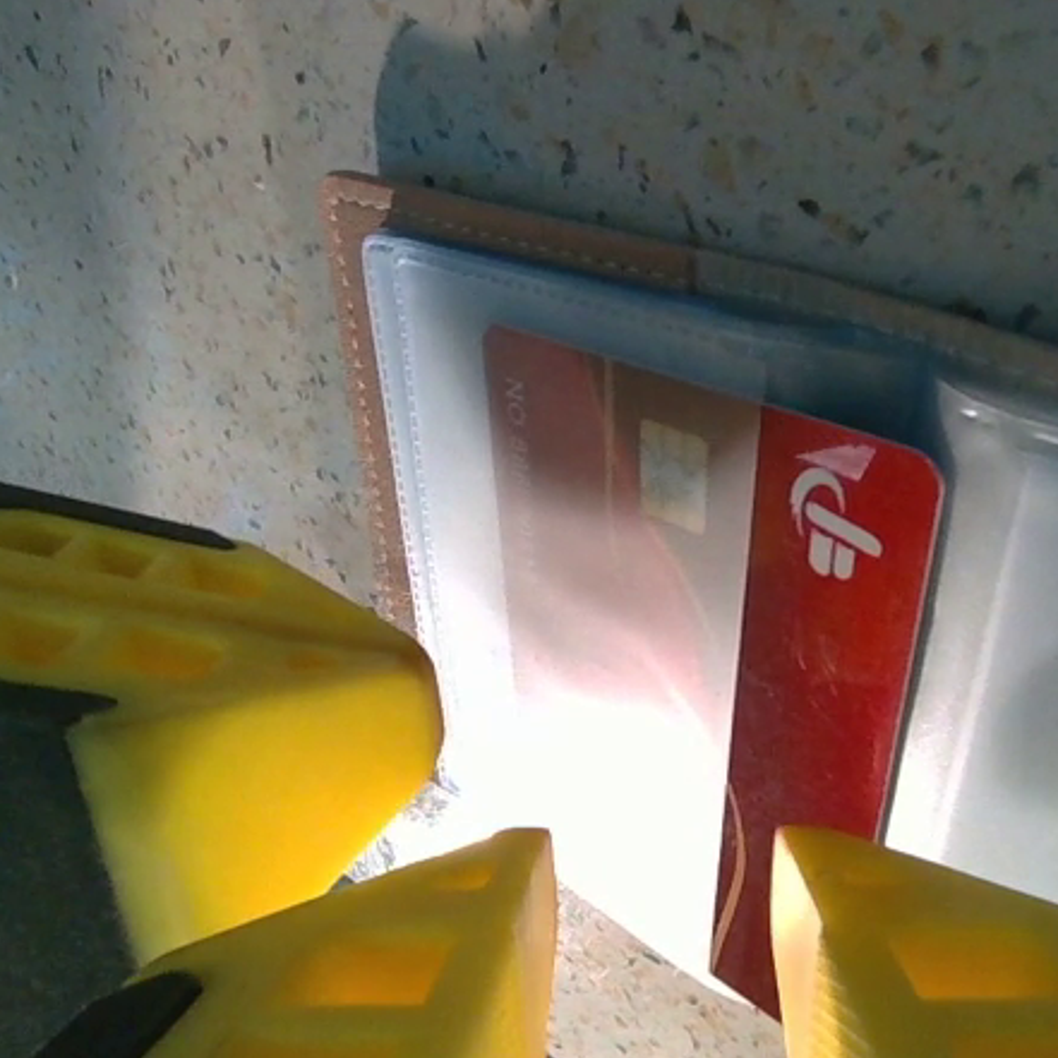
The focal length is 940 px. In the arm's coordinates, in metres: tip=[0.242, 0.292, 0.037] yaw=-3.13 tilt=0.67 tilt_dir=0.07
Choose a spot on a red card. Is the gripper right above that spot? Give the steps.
Red card: pixel (826, 660)
Going straight down, the gripper lands at: (759, 775)
Gap right in the picture ≈ 0.006 m
Gap up in the picture ≈ 0.019 m
Picture right, in the arm's axes = (cos(yaw), sin(yaw)) = (cos(-3.13), sin(-3.13)) = (-1.000, -0.012)
Picture up, in the arm's axes = (-sin(yaw), cos(yaw)) = (0.012, -1.000)
Move = gap right · picture right + gap up · picture up = 0.006 · (-1.000, -0.012) + 0.019 · (0.012, -1.000) = (-0.006, -0.019) m
New position = tip + move = (0.242, 0.292) + (-0.006, -0.019) = (0.236, 0.273) m
Length of the move = √((-0.006)² + (-0.019)²) = 0.01992 m
Lined up (within 0.02 m)? 0.01992 < 0.02, so yes
